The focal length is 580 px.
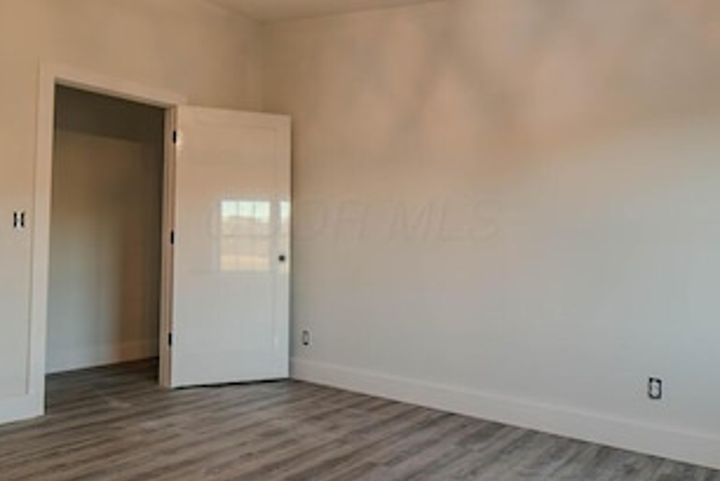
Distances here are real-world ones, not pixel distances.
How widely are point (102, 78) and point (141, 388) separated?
2.22 m

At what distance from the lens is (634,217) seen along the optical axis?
3.41 metres

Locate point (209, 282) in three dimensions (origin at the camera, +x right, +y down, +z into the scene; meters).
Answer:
(-1.15, 0.31, 4.41)

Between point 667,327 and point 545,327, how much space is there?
68 centimetres

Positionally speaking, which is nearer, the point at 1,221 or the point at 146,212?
the point at 1,221

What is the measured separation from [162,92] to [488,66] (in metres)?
2.33

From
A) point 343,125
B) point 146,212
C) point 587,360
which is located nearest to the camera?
point 587,360

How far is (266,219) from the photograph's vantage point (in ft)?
15.1

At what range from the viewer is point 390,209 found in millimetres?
4314

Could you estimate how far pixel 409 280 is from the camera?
4.23 m

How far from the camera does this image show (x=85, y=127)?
16.4 feet

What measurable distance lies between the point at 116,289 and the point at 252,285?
4.94ft

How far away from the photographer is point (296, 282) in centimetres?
476

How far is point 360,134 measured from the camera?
445 centimetres

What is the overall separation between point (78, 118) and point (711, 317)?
4901 mm

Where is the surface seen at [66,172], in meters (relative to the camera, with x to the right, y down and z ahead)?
(-2.50, -0.59, 4.88)

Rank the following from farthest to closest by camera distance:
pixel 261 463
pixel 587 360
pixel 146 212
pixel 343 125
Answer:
1. pixel 146 212
2. pixel 343 125
3. pixel 587 360
4. pixel 261 463

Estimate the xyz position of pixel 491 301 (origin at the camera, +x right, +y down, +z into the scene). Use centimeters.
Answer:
(86, 39, 389)

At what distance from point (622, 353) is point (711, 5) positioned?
2.01 metres

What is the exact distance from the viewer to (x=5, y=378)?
339 cm

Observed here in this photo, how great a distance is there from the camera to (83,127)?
4972 mm

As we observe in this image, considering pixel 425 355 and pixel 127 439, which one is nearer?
pixel 127 439

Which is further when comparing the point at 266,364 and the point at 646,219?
the point at 266,364
